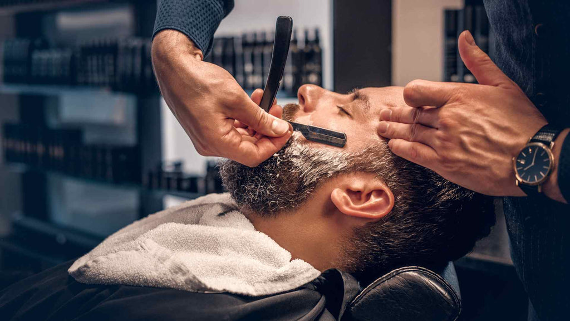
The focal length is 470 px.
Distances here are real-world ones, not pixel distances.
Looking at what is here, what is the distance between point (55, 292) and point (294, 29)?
2103mm

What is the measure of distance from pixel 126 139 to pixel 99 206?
2.64 feet

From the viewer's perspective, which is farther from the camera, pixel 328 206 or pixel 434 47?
pixel 434 47

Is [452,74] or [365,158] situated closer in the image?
[365,158]

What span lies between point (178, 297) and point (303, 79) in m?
1.84

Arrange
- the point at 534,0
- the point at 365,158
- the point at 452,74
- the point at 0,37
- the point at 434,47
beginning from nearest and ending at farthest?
the point at 534,0 < the point at 365,158 < the point at 452,74 < the point at 434,47 < the point at 0,37

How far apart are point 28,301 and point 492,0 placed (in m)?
1.42

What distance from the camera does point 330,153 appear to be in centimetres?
121

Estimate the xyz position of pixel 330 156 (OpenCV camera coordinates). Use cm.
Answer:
(12, -1, 121)

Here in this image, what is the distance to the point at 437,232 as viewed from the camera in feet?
3.90

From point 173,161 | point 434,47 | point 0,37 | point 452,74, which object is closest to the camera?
point 452,74

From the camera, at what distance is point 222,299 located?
994 mm

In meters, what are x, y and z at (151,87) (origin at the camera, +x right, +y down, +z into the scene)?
(-0.93, -0.51, 3.25)

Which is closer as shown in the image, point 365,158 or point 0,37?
point 365,158

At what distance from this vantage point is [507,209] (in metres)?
1.21

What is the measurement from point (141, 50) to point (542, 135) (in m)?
2.93

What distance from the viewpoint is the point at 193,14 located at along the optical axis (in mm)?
1387

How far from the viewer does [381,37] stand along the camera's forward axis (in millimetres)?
2449

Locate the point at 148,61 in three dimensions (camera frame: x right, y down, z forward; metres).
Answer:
(-0.96, -0.70, 3.28)

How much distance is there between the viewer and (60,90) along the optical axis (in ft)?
12.3

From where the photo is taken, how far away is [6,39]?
15.0ft

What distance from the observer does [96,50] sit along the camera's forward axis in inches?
141

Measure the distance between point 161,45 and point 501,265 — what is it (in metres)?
1.45
